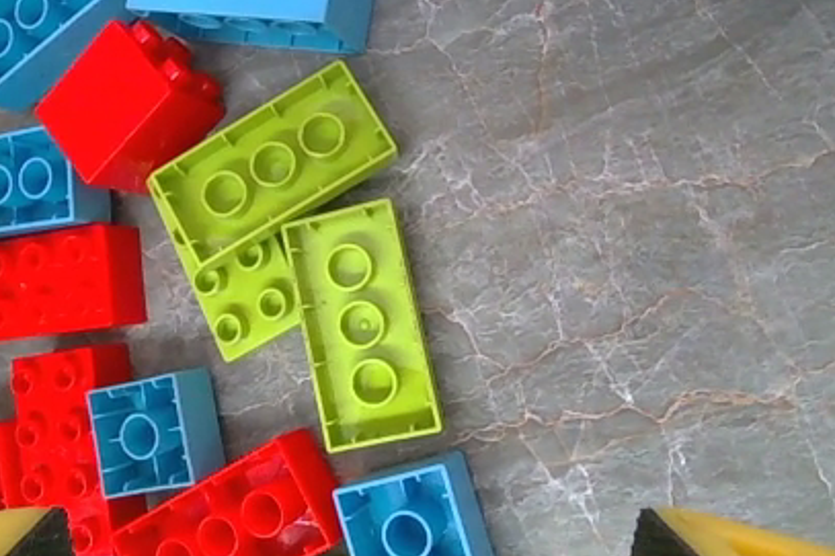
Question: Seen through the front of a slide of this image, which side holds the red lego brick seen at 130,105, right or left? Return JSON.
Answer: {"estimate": "left"}

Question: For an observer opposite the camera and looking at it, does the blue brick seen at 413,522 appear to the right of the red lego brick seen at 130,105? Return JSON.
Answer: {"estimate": "no"}

